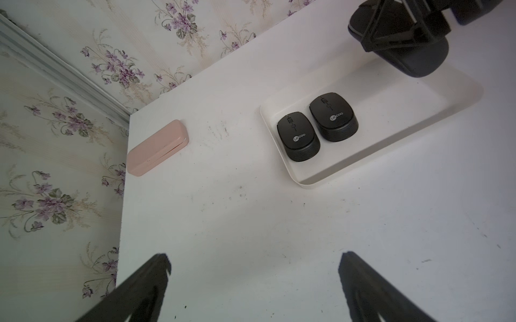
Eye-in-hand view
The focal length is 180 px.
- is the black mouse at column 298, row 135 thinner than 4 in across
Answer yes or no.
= Yes
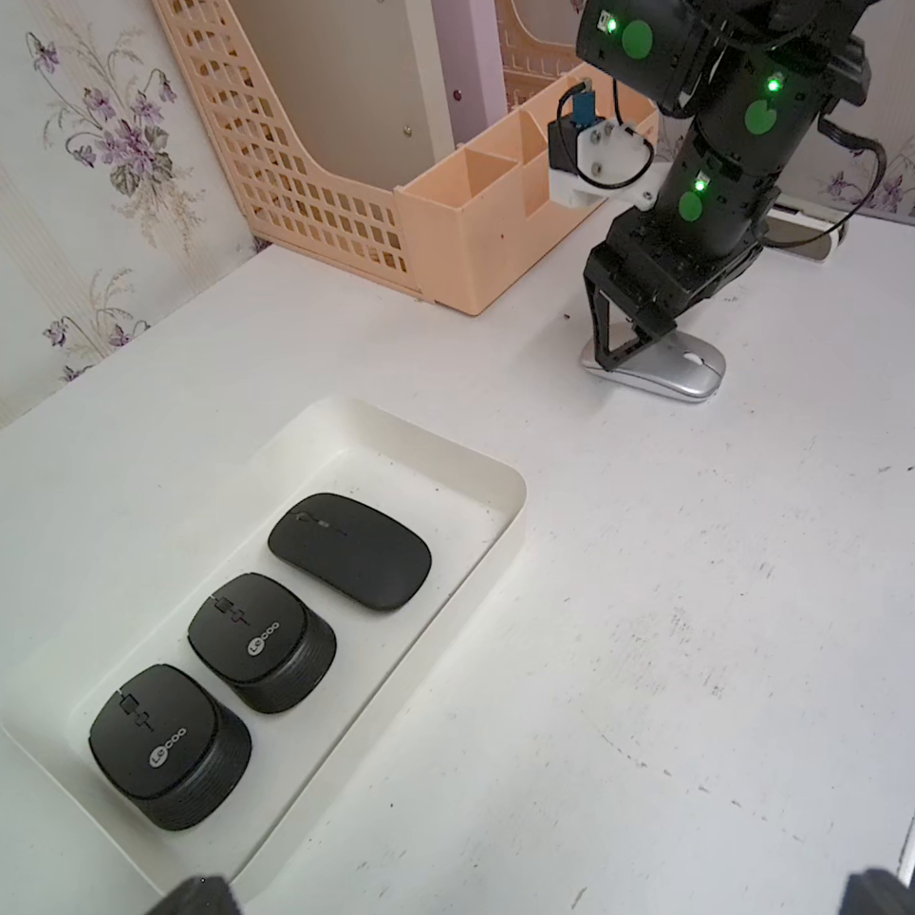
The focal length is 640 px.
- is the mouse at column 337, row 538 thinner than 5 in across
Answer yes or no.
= Yes
